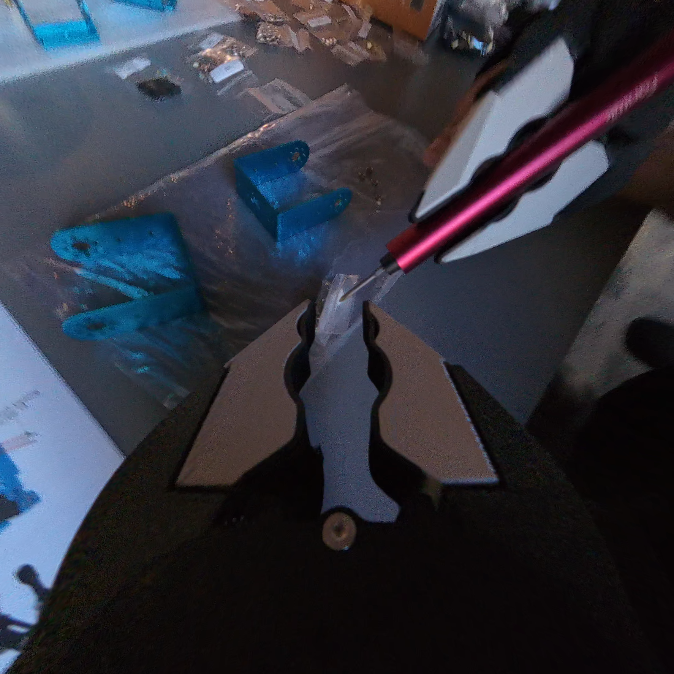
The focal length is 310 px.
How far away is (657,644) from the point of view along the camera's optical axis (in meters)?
0.169

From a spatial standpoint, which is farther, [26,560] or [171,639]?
[26,560]

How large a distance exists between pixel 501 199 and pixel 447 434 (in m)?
0.133

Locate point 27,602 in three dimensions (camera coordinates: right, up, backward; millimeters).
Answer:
(-121, -104, -125)

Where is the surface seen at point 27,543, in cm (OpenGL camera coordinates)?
(-12.9, -8.6, -13.2)

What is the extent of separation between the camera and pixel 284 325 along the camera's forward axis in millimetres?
114

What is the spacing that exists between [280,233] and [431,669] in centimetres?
21.1

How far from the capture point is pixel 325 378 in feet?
0.596

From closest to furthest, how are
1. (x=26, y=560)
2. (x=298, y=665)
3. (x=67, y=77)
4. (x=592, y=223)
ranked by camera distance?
(x=298, y=665), (x=26, y=560), (x=67, y=77), (x=592, y=223)

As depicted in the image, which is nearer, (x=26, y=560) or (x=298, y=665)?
(x=298, y=665)

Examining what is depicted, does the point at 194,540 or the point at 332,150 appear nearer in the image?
the point at 194,540

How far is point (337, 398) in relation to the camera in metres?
0.178

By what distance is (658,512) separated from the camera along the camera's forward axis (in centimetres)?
20.7

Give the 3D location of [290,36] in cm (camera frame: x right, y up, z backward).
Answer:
(-4.8, 31.8, -32.1)

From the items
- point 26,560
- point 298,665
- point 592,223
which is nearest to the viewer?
point 298,665

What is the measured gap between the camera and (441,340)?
0.206 metres

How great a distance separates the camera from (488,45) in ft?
1.230

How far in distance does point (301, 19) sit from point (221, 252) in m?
0.335

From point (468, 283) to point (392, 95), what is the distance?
0.234 meters

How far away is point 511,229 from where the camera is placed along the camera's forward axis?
0.158m

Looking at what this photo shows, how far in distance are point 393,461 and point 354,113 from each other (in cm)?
32.9

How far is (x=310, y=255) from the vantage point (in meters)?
0.216

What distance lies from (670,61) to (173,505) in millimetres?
233
